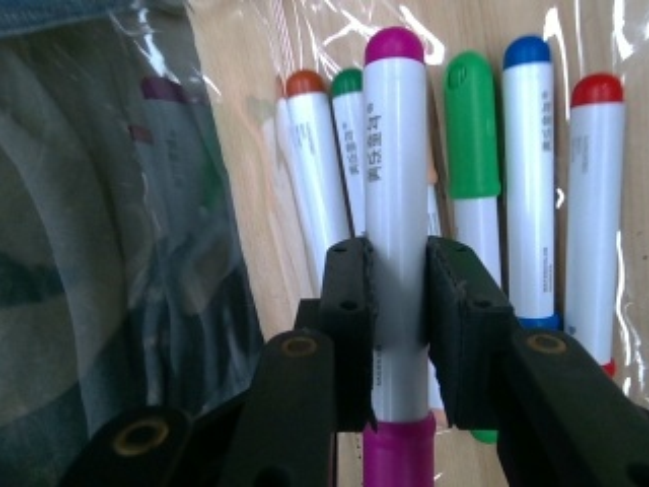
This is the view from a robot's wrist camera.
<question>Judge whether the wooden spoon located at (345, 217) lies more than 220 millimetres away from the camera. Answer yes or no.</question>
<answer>No wooden spoon in view</answer>
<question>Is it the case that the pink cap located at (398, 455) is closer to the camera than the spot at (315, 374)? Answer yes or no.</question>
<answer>No</answer>
